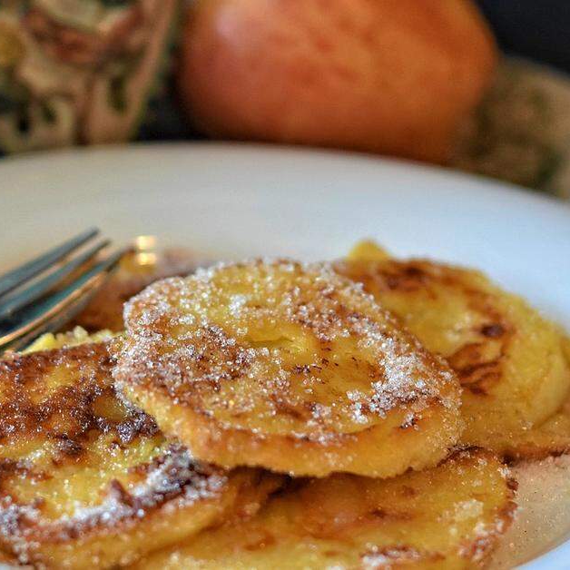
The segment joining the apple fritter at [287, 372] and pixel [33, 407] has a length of 0.06 metres.
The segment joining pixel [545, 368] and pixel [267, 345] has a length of 0.07 metres.
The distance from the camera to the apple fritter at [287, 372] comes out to 0.31 metres.
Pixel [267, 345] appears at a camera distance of 0.33 metres.
